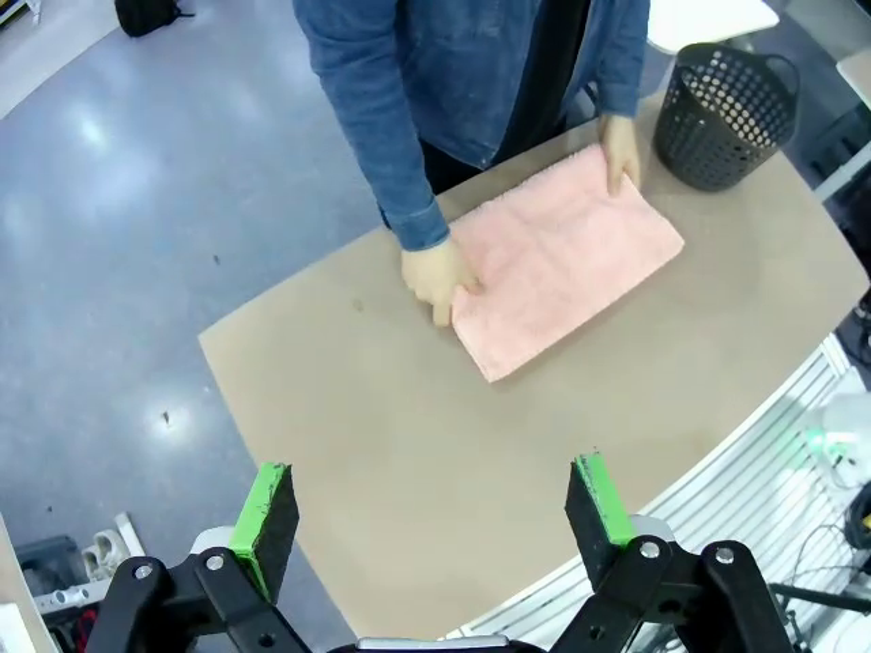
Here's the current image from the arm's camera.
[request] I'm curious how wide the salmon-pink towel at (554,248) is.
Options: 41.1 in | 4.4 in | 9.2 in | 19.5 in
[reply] 9.2 in
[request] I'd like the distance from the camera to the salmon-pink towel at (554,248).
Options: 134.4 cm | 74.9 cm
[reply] 74.9 cm
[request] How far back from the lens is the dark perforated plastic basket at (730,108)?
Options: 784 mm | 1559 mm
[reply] 784 mm
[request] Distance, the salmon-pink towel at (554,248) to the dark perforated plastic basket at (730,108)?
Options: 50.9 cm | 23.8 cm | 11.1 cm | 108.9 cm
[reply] 50.9 cm
